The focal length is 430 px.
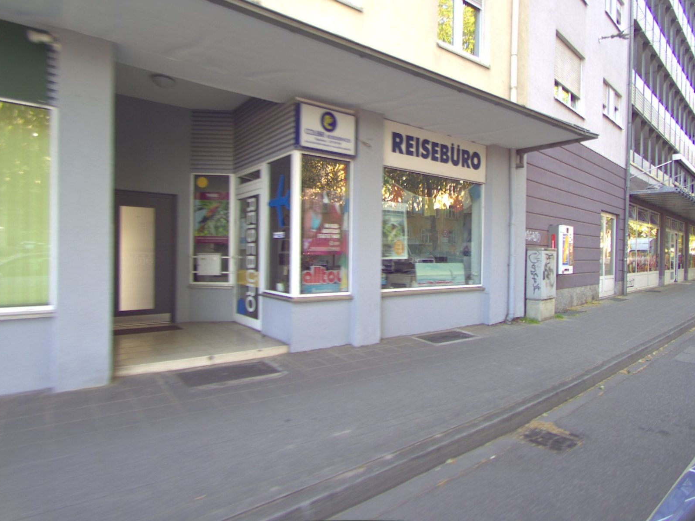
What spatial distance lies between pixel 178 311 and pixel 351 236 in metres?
3.24

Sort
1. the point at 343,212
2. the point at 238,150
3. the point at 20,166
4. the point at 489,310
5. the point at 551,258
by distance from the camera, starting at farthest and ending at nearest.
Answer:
the point at 551,258, the point at 489,310, the point at 238,150, the point at 343,212, the point at 20,166

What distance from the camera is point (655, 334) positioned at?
7412 mm

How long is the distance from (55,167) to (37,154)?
638 millimetres

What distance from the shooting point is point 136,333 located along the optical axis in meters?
6.64

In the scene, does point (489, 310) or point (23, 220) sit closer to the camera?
point (23, 220)

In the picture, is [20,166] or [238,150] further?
[238,150]

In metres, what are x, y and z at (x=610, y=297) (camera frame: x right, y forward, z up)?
(7.44, 12.03, -1.00)

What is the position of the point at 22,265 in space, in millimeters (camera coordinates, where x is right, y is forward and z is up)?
(-3246, 4386, -50)

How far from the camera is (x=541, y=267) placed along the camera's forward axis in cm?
824

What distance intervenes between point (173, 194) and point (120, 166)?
86 centimetres

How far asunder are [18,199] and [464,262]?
636cm

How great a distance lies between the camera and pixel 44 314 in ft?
13.1

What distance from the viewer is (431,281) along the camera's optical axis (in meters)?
7.19

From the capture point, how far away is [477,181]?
777 centimetres

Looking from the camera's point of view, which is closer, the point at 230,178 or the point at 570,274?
the point at 230,178

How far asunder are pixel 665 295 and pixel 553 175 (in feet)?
24.3

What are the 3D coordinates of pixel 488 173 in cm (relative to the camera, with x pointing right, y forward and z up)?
(254, 768, 151)

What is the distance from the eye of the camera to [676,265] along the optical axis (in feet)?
65.8

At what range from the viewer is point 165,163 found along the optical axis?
6968mm

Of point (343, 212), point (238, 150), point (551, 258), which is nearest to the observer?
point (343, 212)

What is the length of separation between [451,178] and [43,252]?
5.85 metres

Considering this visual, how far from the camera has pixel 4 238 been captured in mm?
4297
